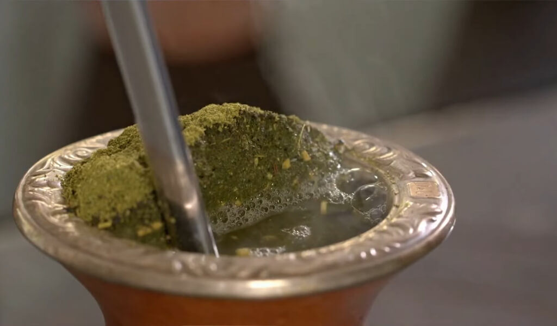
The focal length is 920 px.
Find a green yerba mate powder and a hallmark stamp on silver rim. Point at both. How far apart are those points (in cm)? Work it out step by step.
Green yerba mate powder: at (217, 161), depth ≈ 20.7 cm
Hallmark stamp on silver rim: at (424, 189), depth ≈ 21.3 cm
Difference in the image plane ≈ 4.8 cm
Depth difference = 21.3 - 20.7 = 0.6 cm
Total distance = √(difference in the image plane² + depth difference²) = √(4.8² + 0.6²) = 4.8 cm
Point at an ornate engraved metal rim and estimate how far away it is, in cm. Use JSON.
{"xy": [244, 274], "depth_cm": 17.4}
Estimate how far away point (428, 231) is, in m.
0.193
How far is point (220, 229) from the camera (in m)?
0.212
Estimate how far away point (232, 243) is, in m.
0.206
